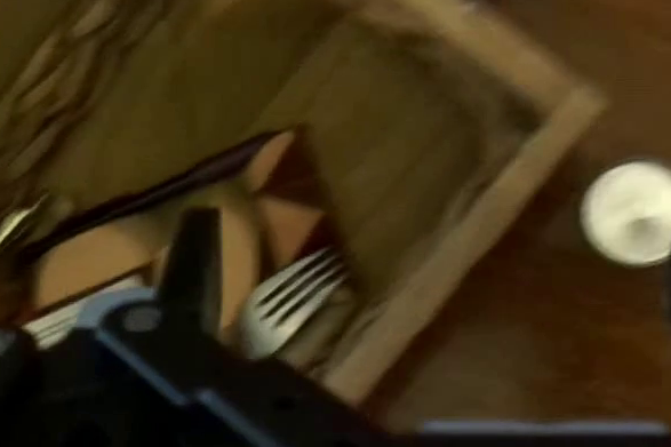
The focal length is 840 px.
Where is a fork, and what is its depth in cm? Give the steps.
Pixel: (290, 295)
Edges: (267, 279), (308, 319)
Size in pixels = sqrt((308 - 267)^2 + (319 - 279)^2) = 57 px
Actual size: about 2.4 cm
Distance from the camera = focal length * actual size / size in pixels = 840 * 2.4 / 57 = 35.4 cm
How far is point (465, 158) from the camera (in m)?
0.363
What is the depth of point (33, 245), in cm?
39.1
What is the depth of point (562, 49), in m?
0.368
